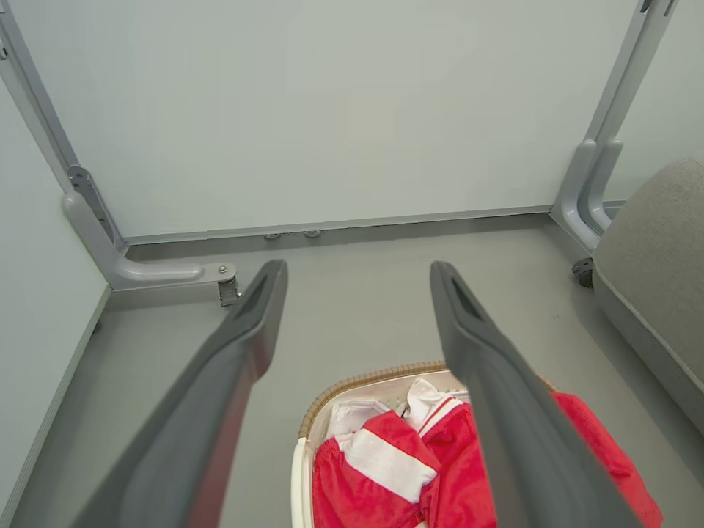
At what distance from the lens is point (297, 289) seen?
0.72 meters

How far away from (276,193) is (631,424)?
69.5 centimetres

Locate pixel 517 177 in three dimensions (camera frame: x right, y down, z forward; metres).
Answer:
(0.353, -0.186, 0.755)

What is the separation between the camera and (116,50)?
0.49m

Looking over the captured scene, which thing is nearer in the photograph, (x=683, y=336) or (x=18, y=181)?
(x=18, y=181)

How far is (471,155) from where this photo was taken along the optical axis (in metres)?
0.70

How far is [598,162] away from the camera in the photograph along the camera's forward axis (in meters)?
0.76

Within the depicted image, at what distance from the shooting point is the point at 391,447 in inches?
14.75

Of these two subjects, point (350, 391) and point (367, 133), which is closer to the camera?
point (350, 391)

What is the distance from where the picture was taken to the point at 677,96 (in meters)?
0.69

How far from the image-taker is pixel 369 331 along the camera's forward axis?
25.47 inches

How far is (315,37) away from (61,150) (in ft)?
1.49

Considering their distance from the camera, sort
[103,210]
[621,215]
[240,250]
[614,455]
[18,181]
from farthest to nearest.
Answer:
[240,250] → [103,210] → [621,215] → [18,181] → [614,455]

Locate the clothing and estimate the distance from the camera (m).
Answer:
(392, 468), 0.362 m

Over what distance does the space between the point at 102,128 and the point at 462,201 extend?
2.253 ft

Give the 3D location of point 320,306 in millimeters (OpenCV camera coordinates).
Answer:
(-58, 81, 686)

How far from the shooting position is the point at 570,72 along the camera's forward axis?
24.58 inches

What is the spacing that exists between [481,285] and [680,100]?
21.90 inches
